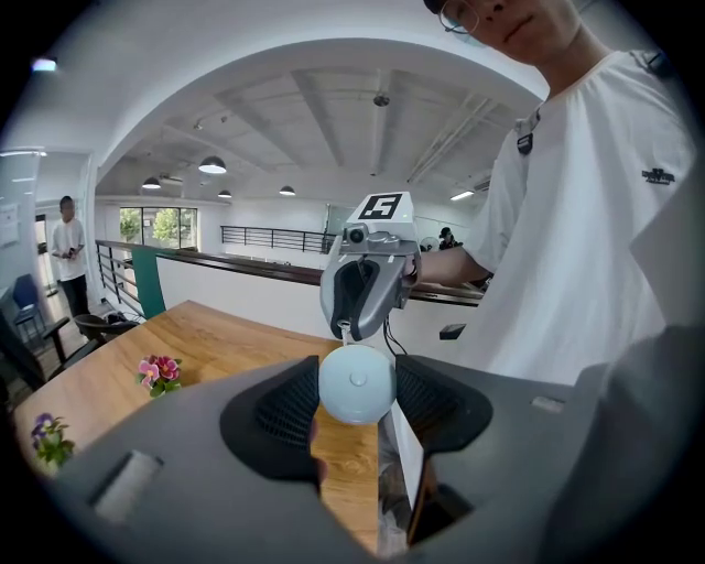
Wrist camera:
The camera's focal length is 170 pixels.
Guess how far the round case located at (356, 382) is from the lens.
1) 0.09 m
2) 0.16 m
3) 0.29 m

1

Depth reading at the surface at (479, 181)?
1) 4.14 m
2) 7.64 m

1

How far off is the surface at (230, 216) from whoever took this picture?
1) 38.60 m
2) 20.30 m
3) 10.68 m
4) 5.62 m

4

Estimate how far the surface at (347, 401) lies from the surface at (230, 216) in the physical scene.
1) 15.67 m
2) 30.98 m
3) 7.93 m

3

